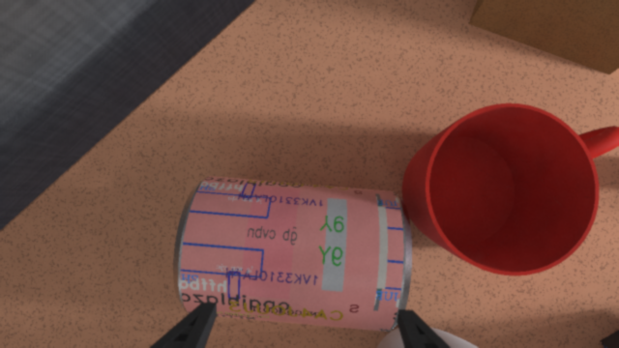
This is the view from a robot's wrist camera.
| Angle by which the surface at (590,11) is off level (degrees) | 70 |
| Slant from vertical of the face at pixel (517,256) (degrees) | 3 |
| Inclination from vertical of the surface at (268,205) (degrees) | 49 |
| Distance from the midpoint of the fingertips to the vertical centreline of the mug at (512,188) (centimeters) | 10.4 |
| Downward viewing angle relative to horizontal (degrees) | 87 |
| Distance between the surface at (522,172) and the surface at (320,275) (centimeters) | 14.7 |
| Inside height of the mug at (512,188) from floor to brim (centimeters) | 6.2 |
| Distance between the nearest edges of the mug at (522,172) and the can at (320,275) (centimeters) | 0.7 |
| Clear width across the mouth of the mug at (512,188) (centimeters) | 7.8 |
